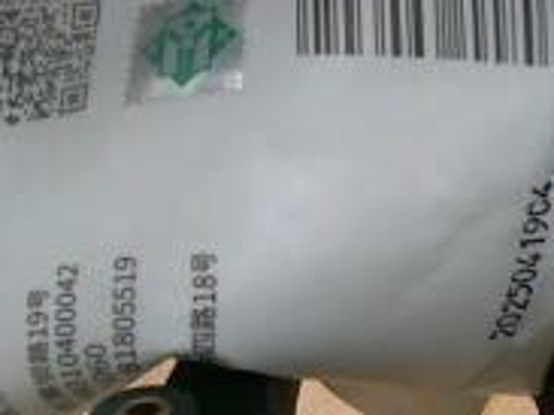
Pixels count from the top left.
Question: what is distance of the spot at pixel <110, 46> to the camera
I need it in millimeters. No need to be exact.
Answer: 69

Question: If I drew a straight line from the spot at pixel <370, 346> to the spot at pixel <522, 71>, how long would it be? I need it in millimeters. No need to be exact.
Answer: 31

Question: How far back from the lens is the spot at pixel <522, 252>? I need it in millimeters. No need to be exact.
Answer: 65

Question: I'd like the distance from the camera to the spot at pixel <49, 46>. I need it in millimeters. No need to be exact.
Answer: 70

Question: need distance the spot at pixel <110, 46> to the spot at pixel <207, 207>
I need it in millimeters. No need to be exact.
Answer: 20

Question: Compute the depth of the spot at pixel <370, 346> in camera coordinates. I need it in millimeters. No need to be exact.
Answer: 64

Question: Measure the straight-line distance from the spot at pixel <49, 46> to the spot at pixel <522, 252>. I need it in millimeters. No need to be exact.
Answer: 52

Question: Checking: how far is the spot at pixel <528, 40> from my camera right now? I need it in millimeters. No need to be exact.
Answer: 63

